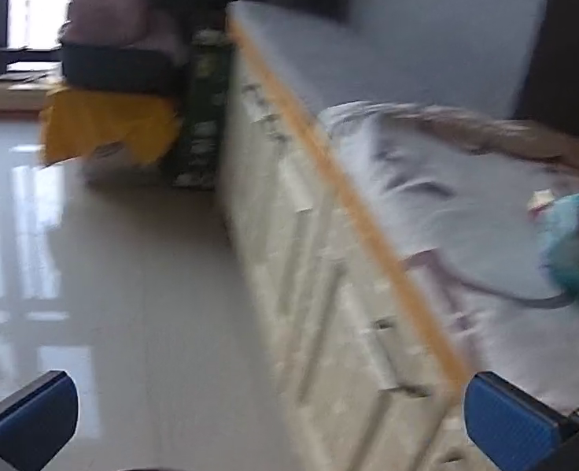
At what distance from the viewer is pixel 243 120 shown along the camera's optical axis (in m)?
1.290

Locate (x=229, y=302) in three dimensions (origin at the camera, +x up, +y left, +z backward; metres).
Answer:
(-0.143, 0.129, -1.253)

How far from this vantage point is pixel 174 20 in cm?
163.7

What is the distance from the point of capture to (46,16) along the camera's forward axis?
1.846 m

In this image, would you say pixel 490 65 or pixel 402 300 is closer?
pixel 402 300

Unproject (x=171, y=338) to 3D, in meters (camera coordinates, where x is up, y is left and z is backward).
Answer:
(-0.202, 0.232, -1.125)

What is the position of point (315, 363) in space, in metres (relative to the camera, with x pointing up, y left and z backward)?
(-0.176, -0.036, -0.794)

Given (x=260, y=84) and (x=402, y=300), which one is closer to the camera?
(x=402, y=300)

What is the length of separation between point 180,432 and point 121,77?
891 mm

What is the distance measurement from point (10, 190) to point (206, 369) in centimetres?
82.9

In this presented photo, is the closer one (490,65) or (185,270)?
(490,65)

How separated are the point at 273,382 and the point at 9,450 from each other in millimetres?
994

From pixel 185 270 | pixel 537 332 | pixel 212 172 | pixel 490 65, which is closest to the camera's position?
pixel 537 332

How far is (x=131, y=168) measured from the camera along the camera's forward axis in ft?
5.109

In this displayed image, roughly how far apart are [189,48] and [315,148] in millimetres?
860

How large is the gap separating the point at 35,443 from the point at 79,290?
115.4cm

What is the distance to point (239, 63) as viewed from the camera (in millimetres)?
1350

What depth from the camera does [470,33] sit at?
30.98 inches

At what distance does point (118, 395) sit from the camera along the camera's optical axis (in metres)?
0.968

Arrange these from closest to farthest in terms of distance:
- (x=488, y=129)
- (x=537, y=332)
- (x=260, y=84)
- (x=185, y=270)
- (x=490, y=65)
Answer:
(x=537, y=332) → (x=488, y=129) → (x=490, y=65) → (x=260, y=84) → (x=185, y=270)

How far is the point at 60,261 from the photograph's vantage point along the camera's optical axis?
4.131 feet

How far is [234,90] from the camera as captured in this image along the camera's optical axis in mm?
1414

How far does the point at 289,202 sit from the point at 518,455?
2.702 ft
